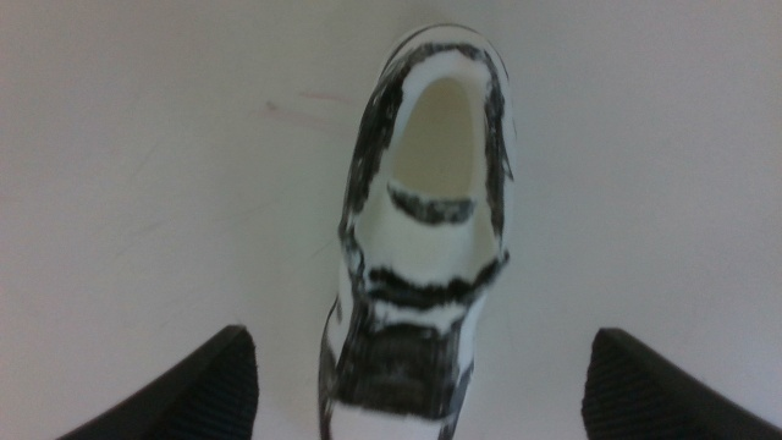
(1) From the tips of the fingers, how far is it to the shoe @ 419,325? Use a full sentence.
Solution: The gap from the gripper tips to the shoe @ 419,325 is around 2.1 inches.
